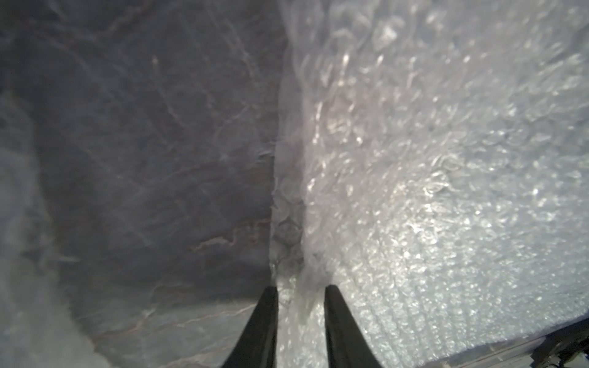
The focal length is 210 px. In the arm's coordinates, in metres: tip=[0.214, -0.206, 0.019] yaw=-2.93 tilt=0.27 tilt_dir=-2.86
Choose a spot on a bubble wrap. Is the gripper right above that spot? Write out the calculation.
Bubble wrap: pixel (432, 164)
Going straight down, the gripper lands at: (294, 290)
Offset right in the image ≈ 0.053 m
Offset up in the image ≈ 0.057 m
Image right, in the arm's axes = (cos(yaw), sin(yaw)) = (cos(-2.93), sin(-2.93)) = (-0.978, -0.210)
Image up, in the arm's axes = (-sin(yaw), cos(yaw)) = (0.210, -0.978)
Move = offset right × image right + offset up × image up = 0.053 × (-0.978, -0.210) + 0.057 × (0.210, -0.978) = (-0.040, -0.067) m
Goal = tip + move = (0.214, -0.206) + (-0.040, -0.067) = (0.174, -0.273) m
Distance to move = √((-0.040)² + (-0.067)²) = 0.078 m
Lined up (within 0.02 m)? 0.078 ≥ 0.02, so no
